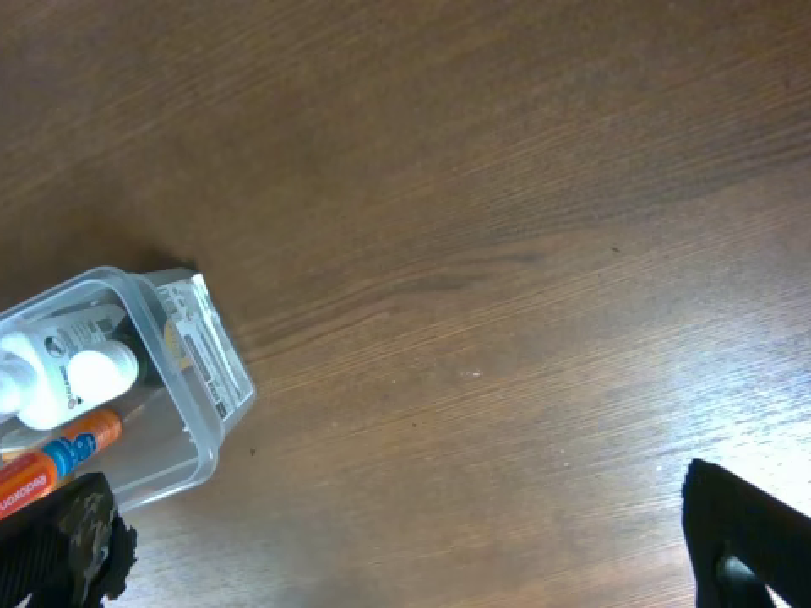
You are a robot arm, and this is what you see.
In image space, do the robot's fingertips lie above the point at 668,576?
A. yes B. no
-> A
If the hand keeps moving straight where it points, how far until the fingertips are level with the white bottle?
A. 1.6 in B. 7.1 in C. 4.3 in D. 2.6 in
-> B
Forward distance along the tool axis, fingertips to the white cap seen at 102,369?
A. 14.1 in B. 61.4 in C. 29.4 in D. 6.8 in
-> D
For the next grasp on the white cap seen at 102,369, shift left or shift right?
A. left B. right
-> A
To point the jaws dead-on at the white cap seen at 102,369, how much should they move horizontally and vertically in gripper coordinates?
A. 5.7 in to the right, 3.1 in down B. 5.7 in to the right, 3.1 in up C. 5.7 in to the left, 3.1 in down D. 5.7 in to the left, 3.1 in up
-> C
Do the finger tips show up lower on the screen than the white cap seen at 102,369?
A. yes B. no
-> A
